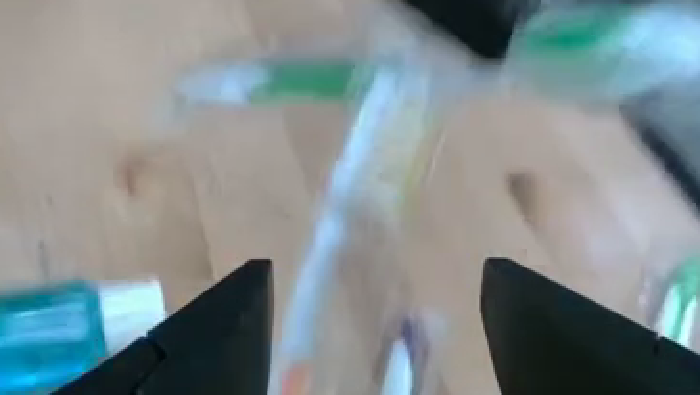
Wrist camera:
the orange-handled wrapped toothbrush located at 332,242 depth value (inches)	9.9
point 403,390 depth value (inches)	8.4
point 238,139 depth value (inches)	10.8
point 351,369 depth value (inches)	8.7
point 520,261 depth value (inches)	10.4
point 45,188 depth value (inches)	9.4
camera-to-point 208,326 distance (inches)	3.1
